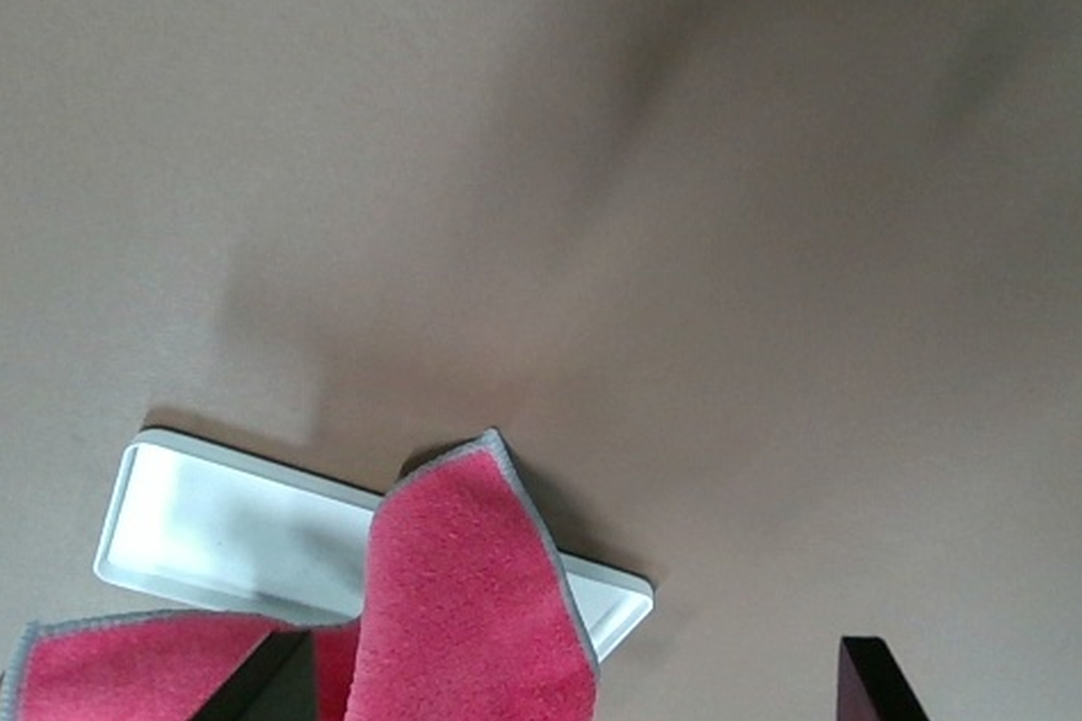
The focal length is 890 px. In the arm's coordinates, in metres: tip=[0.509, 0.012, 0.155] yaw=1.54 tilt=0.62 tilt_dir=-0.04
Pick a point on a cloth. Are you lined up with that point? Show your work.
Cloth: at (459, 683)
Spot straight below the gripper: (601, 182)
Offset right in the image ≈ -0.059 m
Offset up in the image ≈ -0.167 m
Image right, in the arm's axes = (cos(yaw), sin(yaw)) = (cos(1.54), sin(1.54)) = (0.031, 1.000)
Image up, in the arm's axes = (-sin(yaw), cos(yaw)) = (-1.000, 0.031)
Move = offset right × image right + offset up × image up = -0.059 × (0.031, 1.000) + (-0.167) × (-1.000, 0.031) = (0.165, -0.064) m
Target = tip + move = (0.509, 0.012) + (0.165, -0.064) = (0.674, -0.052) m
Distance to move = √(0.165² + (-0.064)²) = 0.177 m
Lined up (within 0.02 m)? 0.177 ≥ 0.02, so no
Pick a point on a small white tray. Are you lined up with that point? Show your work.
Small white tray: at (227, 530)
Spot straight below the gripper: (601, 182)
Offset right in the image ≈ -0.176 m
Offset up in the image ≈ -0.172 m
Image right, in the arm's axes = (cos(yaw), sin(yaw)) = (cos(1.54), sin(1.54)) = (0.031, 1.000)
Image up, in the arm's axes = (-sin(yaw), cos(yaw)) = (-1.000, 0.031)
Move = offset right × image right + offset up × image up = -0.176 × (0.031, 1.000) + (-0.172) × (-1.000, 0.031) = (0.167, -0.181) m
Target = tip + move = (0.509, 0.012) + (0.167, -0.181) = (0.676, -0.169) m
Distance to move = √(0.167² + (-0.181)²) = 0.246 m
Lined up (within 0.02 m)? 0.246 ≥ 0.02, so no
